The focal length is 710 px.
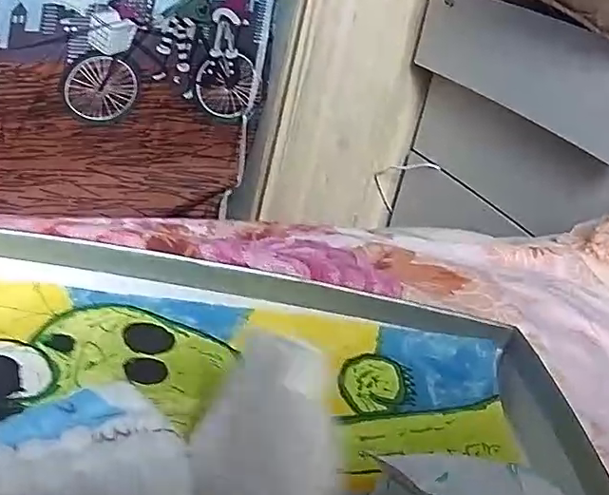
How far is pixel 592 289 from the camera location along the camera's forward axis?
1.705ft

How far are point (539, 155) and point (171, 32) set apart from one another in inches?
18.88

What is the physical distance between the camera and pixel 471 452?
31.5 centimetres

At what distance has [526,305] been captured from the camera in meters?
0.439

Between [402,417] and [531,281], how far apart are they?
0.204 meters

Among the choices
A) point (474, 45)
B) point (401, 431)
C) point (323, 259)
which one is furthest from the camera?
point (474, 45)

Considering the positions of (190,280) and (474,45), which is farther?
(474,45)

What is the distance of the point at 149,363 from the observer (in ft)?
1.016

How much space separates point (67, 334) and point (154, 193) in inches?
27.16

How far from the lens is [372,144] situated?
1092 millimetres

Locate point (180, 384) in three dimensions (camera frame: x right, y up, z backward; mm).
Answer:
(-53, -59, -301)

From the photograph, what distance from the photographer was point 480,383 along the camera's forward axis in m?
0.361

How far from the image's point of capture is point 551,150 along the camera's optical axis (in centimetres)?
80.8

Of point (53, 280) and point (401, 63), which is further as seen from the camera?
point (401, 63)

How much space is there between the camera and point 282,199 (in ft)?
3.521

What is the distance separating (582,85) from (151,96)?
1.760ft

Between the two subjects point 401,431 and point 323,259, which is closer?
point 401,431

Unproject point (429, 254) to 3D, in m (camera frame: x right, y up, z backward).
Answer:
(0.086, -0.003, -0.485)

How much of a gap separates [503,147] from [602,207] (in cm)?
18.3

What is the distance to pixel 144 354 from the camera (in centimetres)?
31.5

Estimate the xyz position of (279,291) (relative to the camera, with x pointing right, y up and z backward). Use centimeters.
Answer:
(-1.3, -2.2, -36.2)

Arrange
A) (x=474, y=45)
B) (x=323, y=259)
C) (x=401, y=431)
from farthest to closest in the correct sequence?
(x=474, y=45), (x=323, y=259), (x=401, y=431)

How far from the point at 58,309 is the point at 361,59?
0.781 m
